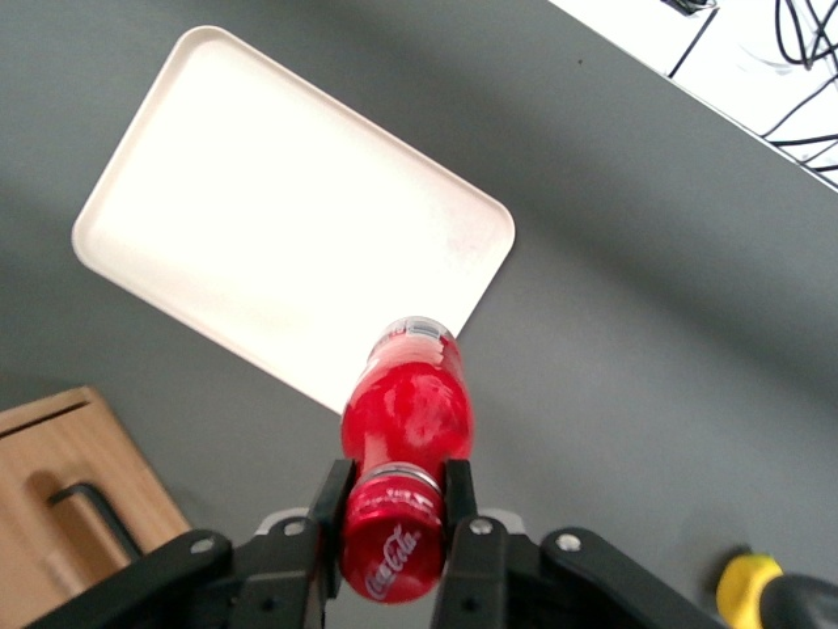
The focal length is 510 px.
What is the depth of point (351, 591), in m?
0.551
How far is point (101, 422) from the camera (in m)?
0.495
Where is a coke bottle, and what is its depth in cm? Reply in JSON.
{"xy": [403, 433], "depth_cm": 15.2}
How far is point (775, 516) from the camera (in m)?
0.568
